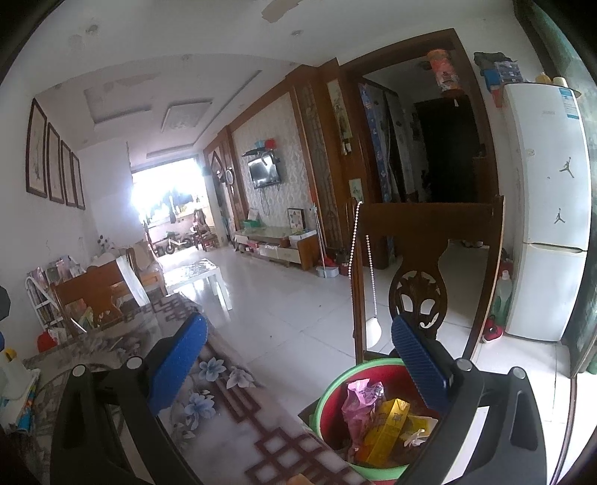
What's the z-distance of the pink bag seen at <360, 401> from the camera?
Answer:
33.9 centimetres
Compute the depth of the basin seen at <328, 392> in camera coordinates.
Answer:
35.3 centimetres
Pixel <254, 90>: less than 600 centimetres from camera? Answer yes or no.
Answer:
yes
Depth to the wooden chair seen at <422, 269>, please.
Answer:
49.0 centimetres
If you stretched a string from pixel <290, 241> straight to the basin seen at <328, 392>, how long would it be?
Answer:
254.1 centimetres
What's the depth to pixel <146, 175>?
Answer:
413.1 centimetres
